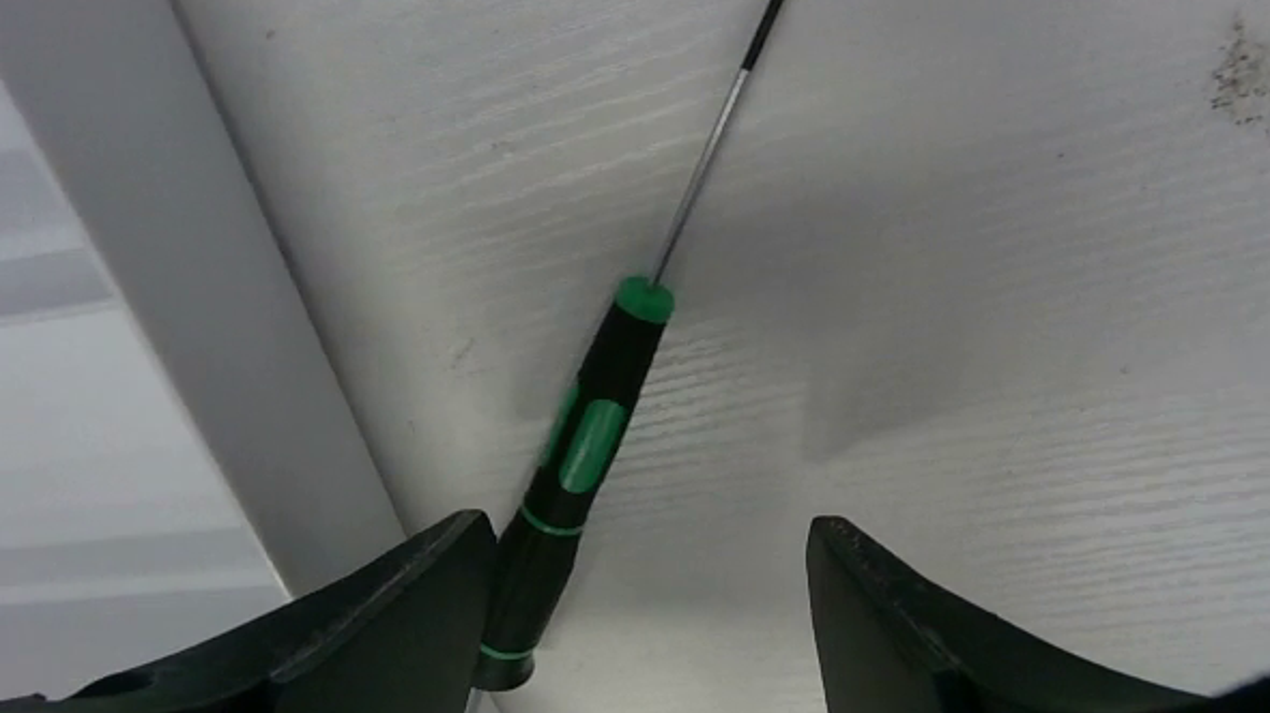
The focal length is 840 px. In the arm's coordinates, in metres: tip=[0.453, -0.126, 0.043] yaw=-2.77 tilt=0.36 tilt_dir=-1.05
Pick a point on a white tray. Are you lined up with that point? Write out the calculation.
White tray: pixel (224, 336)
Going straight down, the gripper lands at: (657, 474)
Error right in the image: about -0.063 m
Error up in the image: about 0.039 m
Image right, in the arm's axes = (cos(yaw), sin(yaw)) = (cos(-2.77), sin(-2.77)) = (-0.932, -0.363)
Image up, in the arm's axes = (-sin(yaw), cos(yaw)) = (0.363, -0.932)
Move = error right * image right + error up * image up = -0.063 * (-0.932, -0.363) + 0.039 * (0.363, -0.932) = (0.073, -0.013) m
Target = tip + move = (0.453, -0.126) + (0.073, -0.013) = (0.526, -0.139) m
Length of the move = sqrt(0.073^2 + (-0.013)^2) = 0.074 m
Lined up (within 0.02 m)? 0.074 >= 0.02, so no
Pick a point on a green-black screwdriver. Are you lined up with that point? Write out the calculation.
Green-black screwdriver: pixel (585, 445)
Going straight down, the gripper lands at: (657, 474)
Error right in the image: about -0.012 m
Error up in the image: about 0.012 m
Image right, in the arm's axes = (cos(yaw), sin(yaw)) = (cos(-2.77), sin(-2.77)) = (-0.932, -0.363)
Image up, in the arm's axes = (-sin(yaw), cos(yaw)) = (0.363, -0.932)
Move = error right * image right + error up * image up = -0.012 * (-0.932, -0.363) + 0.012 * (0.363, -0.932) = (0.016, -0.007) m
Target = tip + move = (0.453, -0.126) + (0.016, -0.007) = (0.469, -0.133) m
Length of the move = sqrt(0.016^2 + (-0.007)^2) = 0.017 m
Lined up (within 0.02 m)? 0.017 < 0.02, so yes
